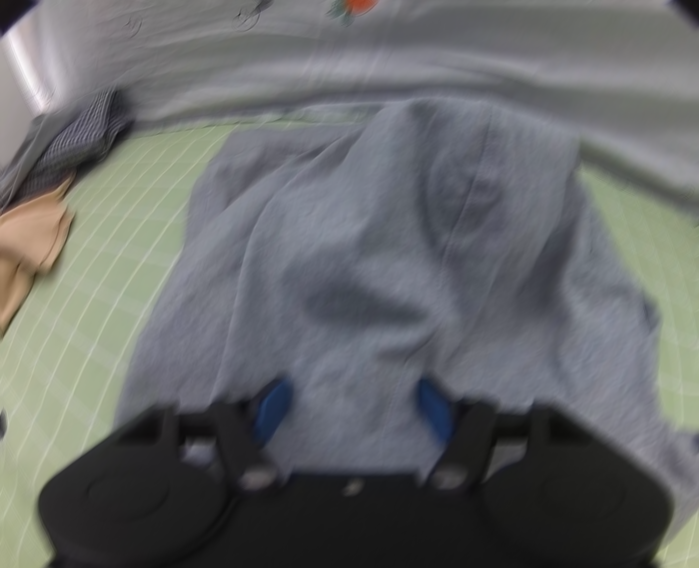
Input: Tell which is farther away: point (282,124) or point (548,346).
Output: point (282,124)
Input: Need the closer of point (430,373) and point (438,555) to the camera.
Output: point (438,555)
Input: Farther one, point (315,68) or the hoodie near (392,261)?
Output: point (315,68)
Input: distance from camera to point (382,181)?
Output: around 12.1cm
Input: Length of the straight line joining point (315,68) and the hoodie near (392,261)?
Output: around 32.2cm
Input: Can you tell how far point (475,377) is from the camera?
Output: around 14.3cm
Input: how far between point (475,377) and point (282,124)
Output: around 34.6cm
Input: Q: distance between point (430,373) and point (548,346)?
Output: around 6.8cm
